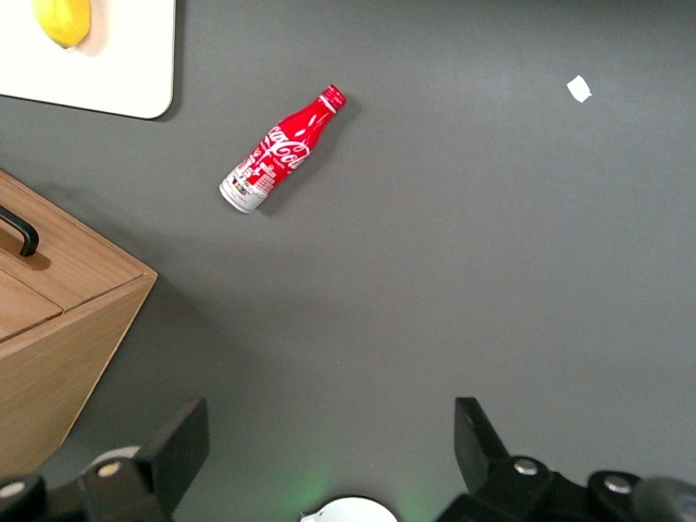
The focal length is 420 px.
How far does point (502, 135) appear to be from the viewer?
51.6 centimetres

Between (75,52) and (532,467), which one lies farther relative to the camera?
(75,52)

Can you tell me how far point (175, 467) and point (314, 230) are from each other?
457mm

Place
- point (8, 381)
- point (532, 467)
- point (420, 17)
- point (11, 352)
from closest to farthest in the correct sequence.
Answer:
point (532, 467), point (11, 352), point (8, 381), point (420, 17)

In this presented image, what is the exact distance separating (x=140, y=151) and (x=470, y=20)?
0.45 metres

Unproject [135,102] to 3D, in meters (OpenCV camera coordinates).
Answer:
(-0.280, -0.204, 0.534)

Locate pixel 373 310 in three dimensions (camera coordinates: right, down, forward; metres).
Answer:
(0.029, 0.068, 0.584)

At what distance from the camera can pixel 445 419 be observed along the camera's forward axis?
2.027 feet

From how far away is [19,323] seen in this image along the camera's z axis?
15.18 inches

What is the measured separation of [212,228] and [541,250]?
1.443ft

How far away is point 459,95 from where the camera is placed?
1.668 ft

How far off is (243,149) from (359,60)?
0.18 m

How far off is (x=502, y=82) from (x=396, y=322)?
1.099 ft

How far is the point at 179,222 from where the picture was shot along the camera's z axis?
22.54 inches

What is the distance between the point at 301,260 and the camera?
57.3cm

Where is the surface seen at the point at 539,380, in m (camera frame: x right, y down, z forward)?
(0.266, 0.169, 0.592)

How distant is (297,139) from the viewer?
0.49 m

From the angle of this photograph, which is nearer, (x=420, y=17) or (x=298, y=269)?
(x=420, y=17)

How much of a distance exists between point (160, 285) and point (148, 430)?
0.810 ft

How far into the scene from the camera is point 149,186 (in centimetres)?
56.3

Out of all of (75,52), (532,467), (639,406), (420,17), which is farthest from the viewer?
(639,406)

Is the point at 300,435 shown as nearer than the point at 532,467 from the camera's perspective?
No

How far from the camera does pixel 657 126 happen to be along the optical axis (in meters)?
0.50
